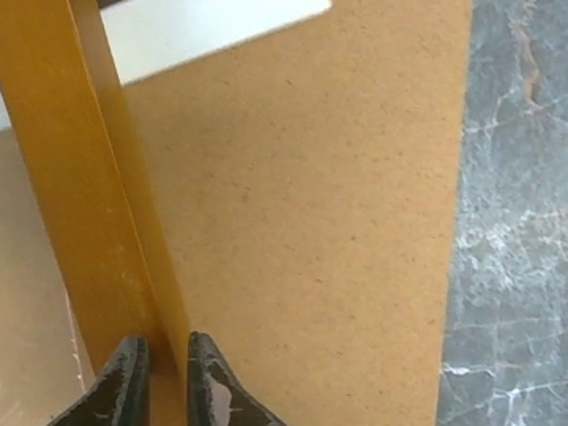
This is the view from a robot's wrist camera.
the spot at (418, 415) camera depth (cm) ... 17.4
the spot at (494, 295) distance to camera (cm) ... 17.0
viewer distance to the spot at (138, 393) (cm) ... 10.6
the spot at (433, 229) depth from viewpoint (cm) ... 16.3
